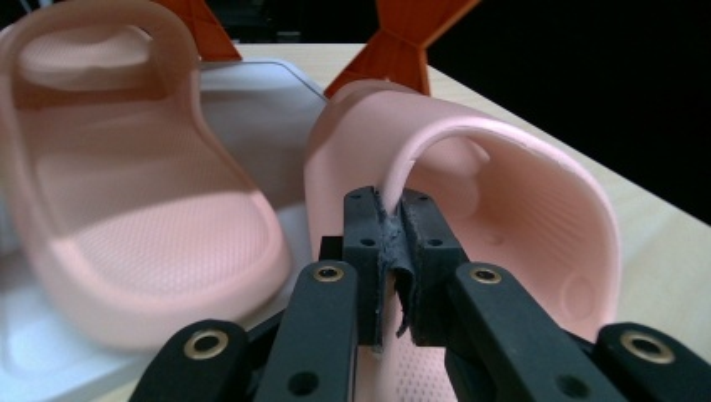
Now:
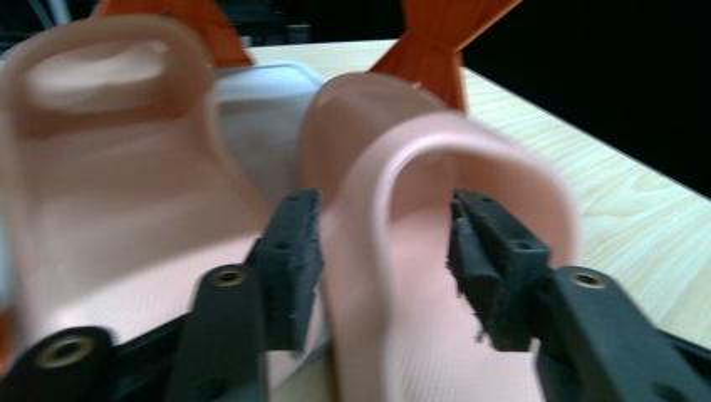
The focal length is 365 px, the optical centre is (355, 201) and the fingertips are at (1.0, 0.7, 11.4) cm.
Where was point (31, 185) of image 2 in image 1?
[27, 147]
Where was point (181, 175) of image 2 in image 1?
[167, 143]
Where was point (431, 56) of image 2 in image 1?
[401, 51]
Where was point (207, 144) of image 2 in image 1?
[191, 119]
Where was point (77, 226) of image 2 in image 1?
[71, 178]
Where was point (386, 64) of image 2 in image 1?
[362, 60]
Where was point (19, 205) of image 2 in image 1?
[19, 161]
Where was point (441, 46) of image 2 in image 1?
[409, 41]
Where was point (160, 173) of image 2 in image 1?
[147, 141]
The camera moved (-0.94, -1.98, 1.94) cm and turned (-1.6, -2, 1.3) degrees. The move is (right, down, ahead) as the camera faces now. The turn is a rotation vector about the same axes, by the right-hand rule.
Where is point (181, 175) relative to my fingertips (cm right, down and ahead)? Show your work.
In image 1: (167, 143)
Lens distortion: small
With the camera's turn undone = (167, 143) rotated by (1.6, 2, -1.3) degrees = (181, 138)
Shift in y = 138 - 175 = -37 px
Pixels from centre = 138 - 201 = -63 px
Depth = (focal length * move down - pixels from centre * move ahead) / shift = (365 * (-1.98) - (-63) * 1.94) / (-37) = (-722.7 - (-122.22)) / (-37) = -600.48 / (-37) = 16.2 cm
Right of the camera = (x - centre x) * depth / focal length = (181 - 355) * 16.2 / 365 = -7.7 cm
Down from the camera = (y - centre y) * depth / focal length = (175 - 201) * 16.2 / 365 = -1.2 cm
Offset = (right, down, depth) - fingertips = (-7.7, -1.2, 16.2) - (1.0, 0.7, 11.4) = (-8.7, -1.9, 4.8) cm
Between the fingers? no
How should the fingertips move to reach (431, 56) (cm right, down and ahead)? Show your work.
In image 1: (401, 51)
Lens distortion: small
With the camera's turn undone = (401, 51) rotated by (1.6, 2, -1.3) degrees = (411, 37)
Shift in x = 411 - 431 = -20 px
Pixels from centre = 411 - 355 = 56 px
Depth = (focal length * move right - pixels from centre * move ahead) / shift = (365 * (-0.94) - 56 * 1.94) / (-20) = (-343.1 - 108.64) / (-20) = -451.74 / (-20) = 22.6 cm
Right of the camera = (x - centre x) * depth / focal length = (431 - 355) * 22.6 / 365 = 4.7 cm
Down from the camera = (y - centre y) * depth / focal length = (56 - 201) * 22.6 / 365 = -9.0 cm
Offset = (right, down, depth) - fingertips = (4.7, -9.0, 22.6) - (1.0, 0.7, 11.4) = (3.7, -9.7, 11.2) cm
Between the fingers? no
